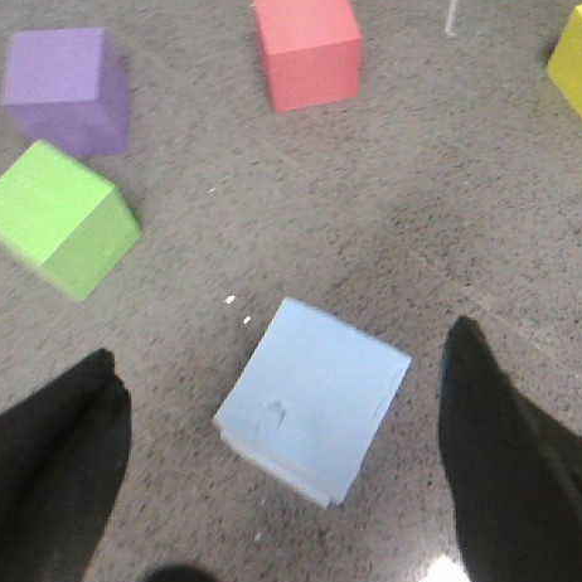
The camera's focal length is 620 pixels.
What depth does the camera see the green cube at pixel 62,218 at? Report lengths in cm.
35 centimetres

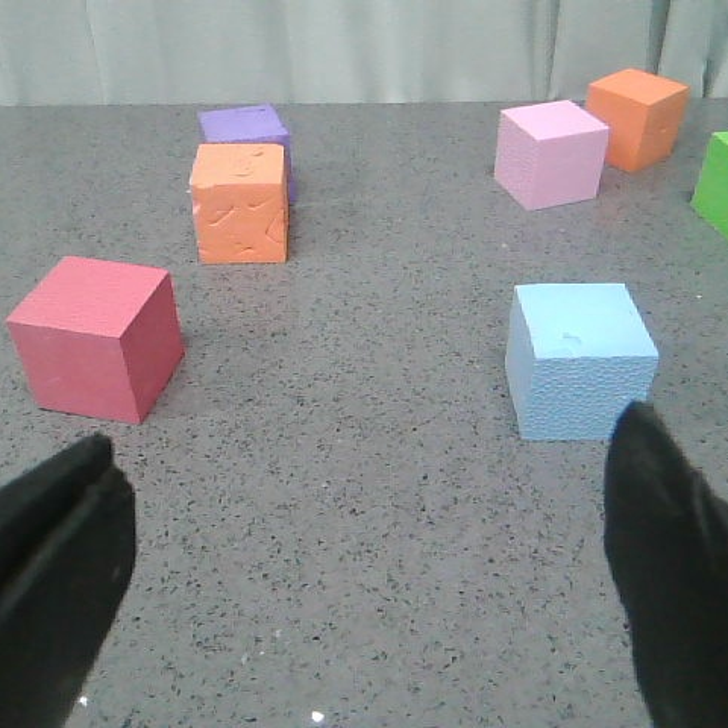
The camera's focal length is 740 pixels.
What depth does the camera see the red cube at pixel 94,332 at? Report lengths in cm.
36 centimetres

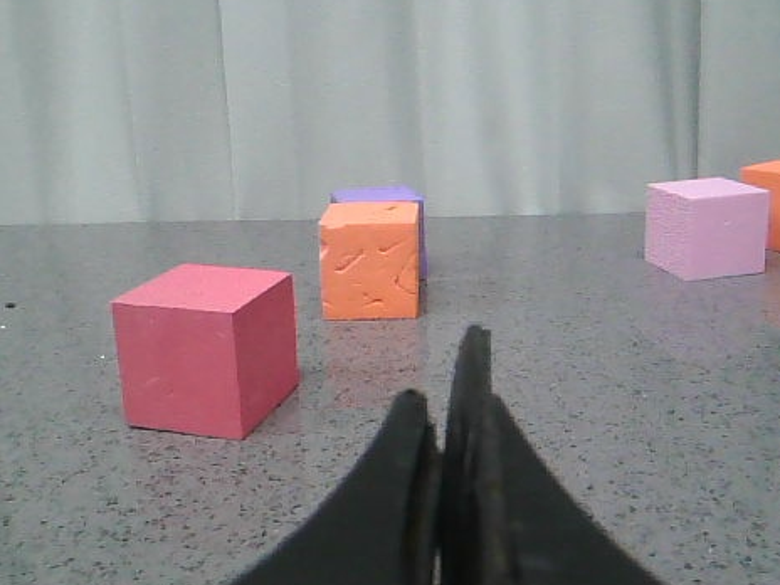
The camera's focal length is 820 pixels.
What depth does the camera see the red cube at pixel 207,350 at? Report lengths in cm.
36 centimetres

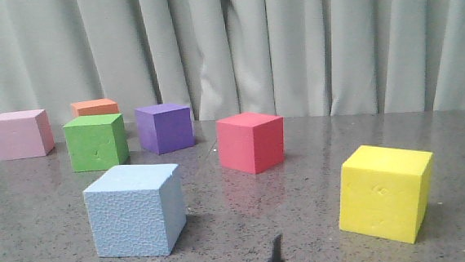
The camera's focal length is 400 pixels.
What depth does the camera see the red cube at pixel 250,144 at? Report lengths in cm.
48 centimetres

